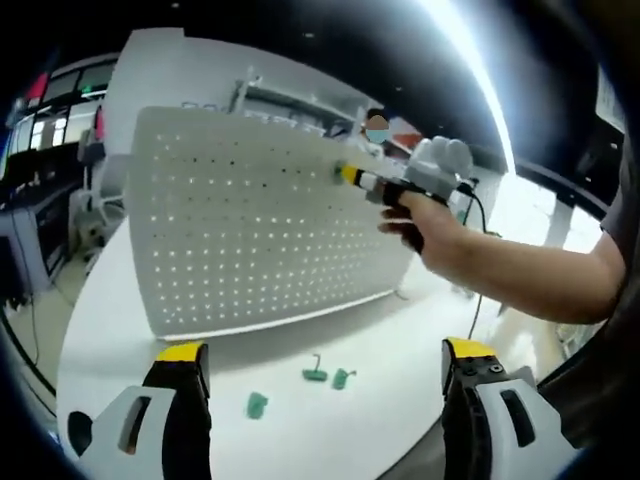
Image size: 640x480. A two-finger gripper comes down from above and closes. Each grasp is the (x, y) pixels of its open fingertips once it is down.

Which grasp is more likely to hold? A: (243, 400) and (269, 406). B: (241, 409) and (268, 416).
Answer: A

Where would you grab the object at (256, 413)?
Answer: [[241, 399], [269, 409]]

